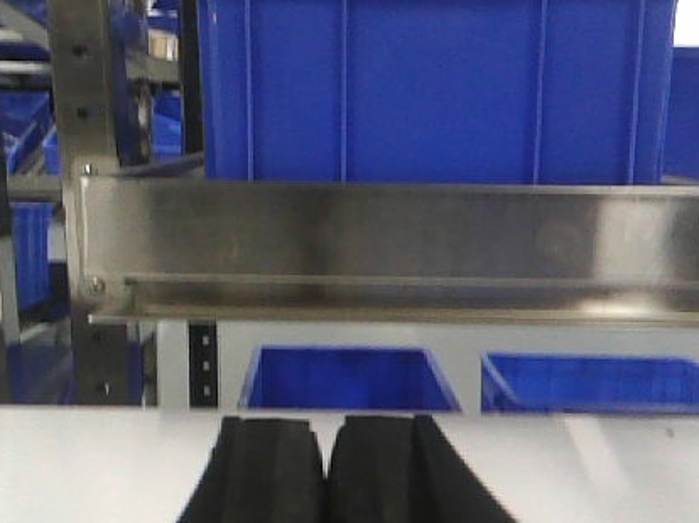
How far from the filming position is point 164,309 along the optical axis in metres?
0.62

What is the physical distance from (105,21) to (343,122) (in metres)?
0.23

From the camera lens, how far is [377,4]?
57.6 cm

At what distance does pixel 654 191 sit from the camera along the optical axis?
58.9cm

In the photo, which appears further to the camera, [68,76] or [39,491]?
[68,76]

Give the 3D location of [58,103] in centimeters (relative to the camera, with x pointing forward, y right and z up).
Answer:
(68.4, -24.0, 13.0)

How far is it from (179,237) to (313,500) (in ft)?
1.67

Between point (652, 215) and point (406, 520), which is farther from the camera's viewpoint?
point (652, 215)

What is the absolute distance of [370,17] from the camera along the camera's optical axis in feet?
1.90

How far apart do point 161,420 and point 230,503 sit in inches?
21.73

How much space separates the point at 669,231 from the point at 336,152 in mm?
240

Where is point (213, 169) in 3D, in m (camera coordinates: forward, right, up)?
(0.605, -0.099, 0.067)

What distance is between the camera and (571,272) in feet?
1.96

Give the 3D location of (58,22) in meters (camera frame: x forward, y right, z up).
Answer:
(0.663, -0.232, 0.191)

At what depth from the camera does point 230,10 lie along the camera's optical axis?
0.58 metres

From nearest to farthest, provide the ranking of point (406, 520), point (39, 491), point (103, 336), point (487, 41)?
point (406, 520) < point (39, 491) < point (487, 41) < point (103, 336)

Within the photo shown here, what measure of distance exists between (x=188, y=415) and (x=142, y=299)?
3.72 inches

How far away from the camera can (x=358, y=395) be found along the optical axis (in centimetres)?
131.2

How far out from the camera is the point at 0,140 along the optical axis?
0.69 metres

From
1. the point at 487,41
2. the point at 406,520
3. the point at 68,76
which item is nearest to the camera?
the point at 406,520

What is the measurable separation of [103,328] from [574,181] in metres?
0.42

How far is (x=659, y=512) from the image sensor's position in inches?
20.84

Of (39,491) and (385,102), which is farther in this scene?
(385,102)
